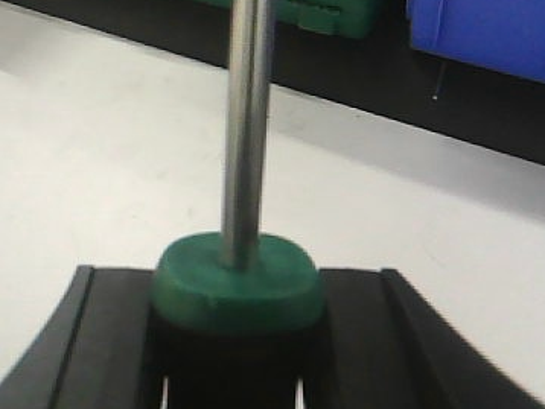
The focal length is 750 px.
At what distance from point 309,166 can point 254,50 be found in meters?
0.570

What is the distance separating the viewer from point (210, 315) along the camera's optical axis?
99 mm

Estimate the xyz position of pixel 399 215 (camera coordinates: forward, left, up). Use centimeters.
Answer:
(63.4, -10.5, -0.8)

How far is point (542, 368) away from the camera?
21.61 inches

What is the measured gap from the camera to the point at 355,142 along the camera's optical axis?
68.8cm

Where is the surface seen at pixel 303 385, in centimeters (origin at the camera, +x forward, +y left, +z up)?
(10.5, -0.4, -2.4)

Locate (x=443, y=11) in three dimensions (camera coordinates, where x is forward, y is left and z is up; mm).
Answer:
(653, -150, 169)

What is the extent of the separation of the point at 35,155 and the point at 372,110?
317 millimetres

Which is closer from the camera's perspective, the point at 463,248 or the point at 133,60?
the point at 463,248

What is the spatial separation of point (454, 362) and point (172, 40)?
0.719 meters

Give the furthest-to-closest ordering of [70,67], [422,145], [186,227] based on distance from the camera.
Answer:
[70,67]
[422,145]
[186,227]

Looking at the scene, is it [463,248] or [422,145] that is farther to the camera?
[422,145]

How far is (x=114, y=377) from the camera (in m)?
0.086

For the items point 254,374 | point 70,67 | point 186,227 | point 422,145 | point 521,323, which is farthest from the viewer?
point 70,67

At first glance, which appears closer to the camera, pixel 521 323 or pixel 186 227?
pixel 521 323

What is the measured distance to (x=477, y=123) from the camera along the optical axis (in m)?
0.679

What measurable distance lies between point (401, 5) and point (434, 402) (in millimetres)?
691

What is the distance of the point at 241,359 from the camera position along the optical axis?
0.328ft

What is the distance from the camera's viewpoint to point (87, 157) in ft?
2.248

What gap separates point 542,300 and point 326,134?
0.757ft

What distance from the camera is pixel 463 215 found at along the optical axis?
633 millimetres

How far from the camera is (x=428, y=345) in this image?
9.3cm
